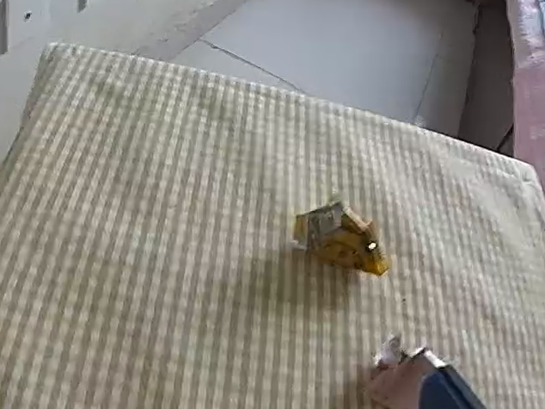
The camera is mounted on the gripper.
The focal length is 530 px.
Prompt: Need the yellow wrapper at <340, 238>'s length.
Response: 7.8 cm.

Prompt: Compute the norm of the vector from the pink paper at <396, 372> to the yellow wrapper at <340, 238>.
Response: 10.7 cm.

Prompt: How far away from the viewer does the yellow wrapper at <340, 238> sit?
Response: 37.7 cm.

